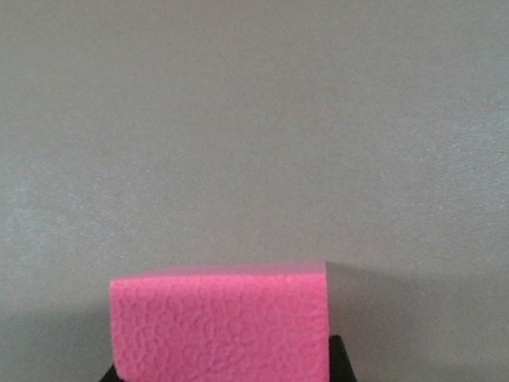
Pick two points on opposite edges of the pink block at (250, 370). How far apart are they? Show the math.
Real size: about 5.7 cm
Edges: (120, 376), (328, 367)
Size in pixels = sqrt((328 - 120)^2 + (376 - 367)^2) = 208 px
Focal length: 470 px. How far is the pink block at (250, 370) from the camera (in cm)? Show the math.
Distance from the camera = focal length * real size / size in pixels = 470 * 5.7 / 208 = 12.9 cm
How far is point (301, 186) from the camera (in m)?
0.185
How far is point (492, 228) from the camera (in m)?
0.171
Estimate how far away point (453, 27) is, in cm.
18.3
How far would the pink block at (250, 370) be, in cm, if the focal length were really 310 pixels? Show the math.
Distance from the camera = focal length * real size / size in pixels = 310 * 5.7 / 208 = 8.5 cm
